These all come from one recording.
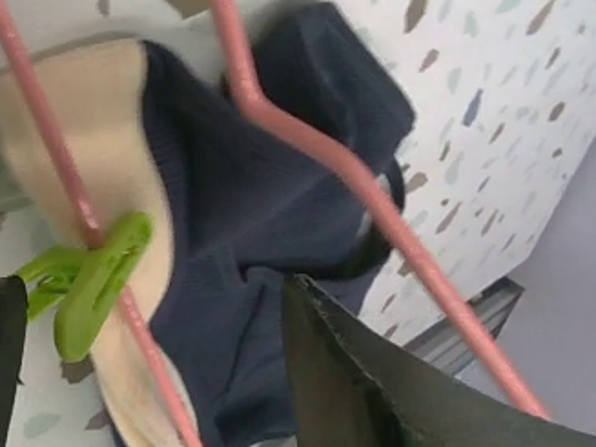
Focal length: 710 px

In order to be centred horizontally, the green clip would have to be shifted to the right.
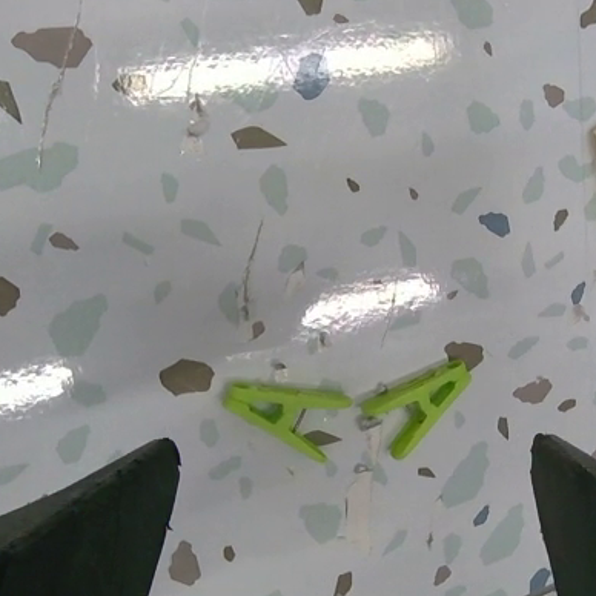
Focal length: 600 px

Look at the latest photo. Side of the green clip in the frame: right.
